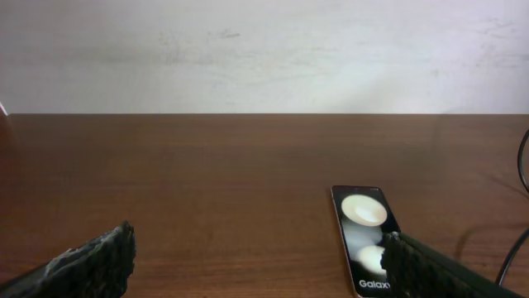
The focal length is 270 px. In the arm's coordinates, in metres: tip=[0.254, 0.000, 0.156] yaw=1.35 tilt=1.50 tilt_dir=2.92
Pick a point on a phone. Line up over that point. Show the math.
Phone: pixel (364, 214)
Spot straight below the gripper: below the image
Offset right in the image ≈ 0.124 m
Offset up in the image ≈ 0.186 m
Image right, in the arm's axes = (cos(yaw), sin(yaw)) = (cos(1.35), sin(1.35)) = (0.219, 0.976)
Image up, in the arm's axes = (-sin(yaw), cos(yaw)) = (-0.976, 0.219)
Move = offset right × image right + offset up × image up = 0.124 × (0.219, 0.976) + 0.186 × (-0.976, 0.219) = (-0.154, 0.162) m
Target = tip + move = (0.254, 0.000) + (-0.154, 0.162) = (0.100, 0.162) m
Length of the move = √((-0.154)² + 0.162²) = 0.224 m
Lined up to begin with (within 0.02 m)? 0.224 ≥ 0.02, so no
